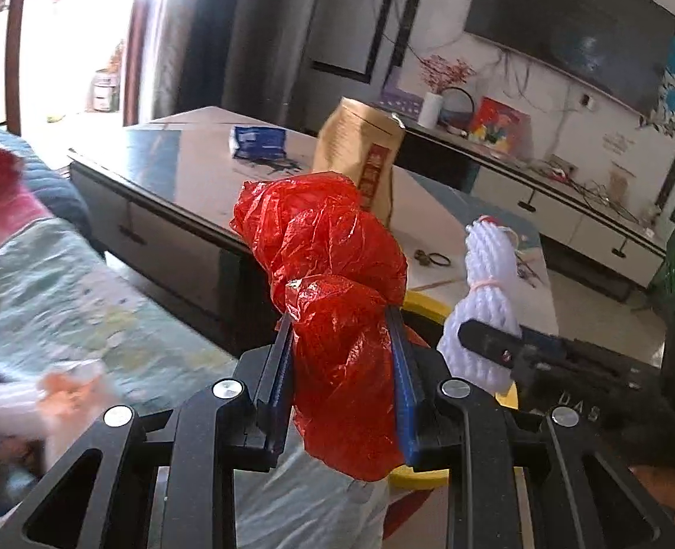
the TV cabinet near (574,208) camera distance (millimetres) ... 1578
the pale green bedspread near (60,307) minus the crumpled red plastic bag near (331,273) depth (millimetres) ... 127
point (539,12) distance from viewpoint (millimetres) ... 1384
point (326,484) z-depth (millimetres) ... 212
point (161,70) range from camera (millimetres) ... 1381
point (84,224) camera depth (millimetres) ... 597
which farther point (90,339) or point (538,201) ... point (538,201)
